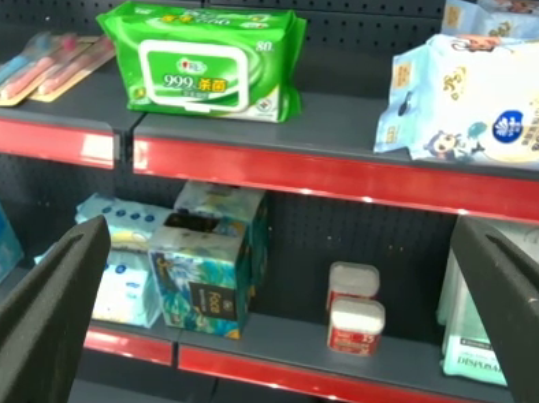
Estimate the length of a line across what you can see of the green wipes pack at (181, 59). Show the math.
Real size ≈ 18.3 cm
Edge pixels: (118, 56), (293, 67)
Size in pixels = √((293 − 118)² + (67 − 56)²) = 175 px
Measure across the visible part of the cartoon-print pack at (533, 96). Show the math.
Real size ≈ 10.8 cm
Edge pixels: (527, 167), (538, 41)
Size in pixels = √((538 − 527)² + (167 − 41)²) = 126 px
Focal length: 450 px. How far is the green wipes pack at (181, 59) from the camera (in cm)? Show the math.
Distance from the camera = focal length × real size / size in pixels = 450 × 18.3 / 175 = 47.1 cm
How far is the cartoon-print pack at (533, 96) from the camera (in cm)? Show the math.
Distance from the camera = focal length × real size / size in pixels = 450 × 10.8 / 126 = 38.6 cm
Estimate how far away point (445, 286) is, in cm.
74.5
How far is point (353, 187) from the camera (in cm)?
44.9
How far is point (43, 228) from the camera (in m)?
0.892
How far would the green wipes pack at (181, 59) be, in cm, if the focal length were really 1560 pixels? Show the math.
Distance from the camera = focal length × real size / size in pixels = 1560 × 18.3 / 175 = 163.1 cm
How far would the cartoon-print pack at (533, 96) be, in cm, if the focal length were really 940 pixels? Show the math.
Distance from the camera = focal length × real size / size in pixels = 940 × 10.8 / 126 = 80.6 cm
